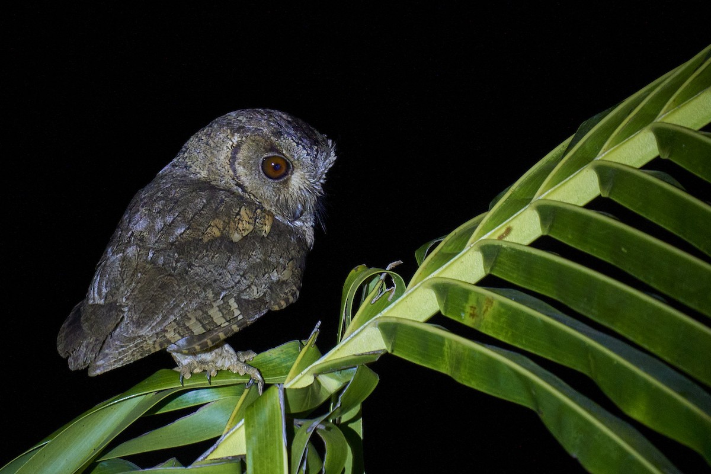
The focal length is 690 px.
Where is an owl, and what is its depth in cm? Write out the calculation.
Position in the image: (206, 247)
Edge pixels: (95, 373), (310, 128)
Size in the image = sqrt((310 - 95)**2 + (373 - 128)**2) = 326 px
Actual size ~ 17.5 cm
Depth = focal length * actual size / size in the image = 690 * 17.5 / 326 = 37.0 cm
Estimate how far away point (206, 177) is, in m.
0.407
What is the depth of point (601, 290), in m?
0.211
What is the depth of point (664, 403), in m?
0.194
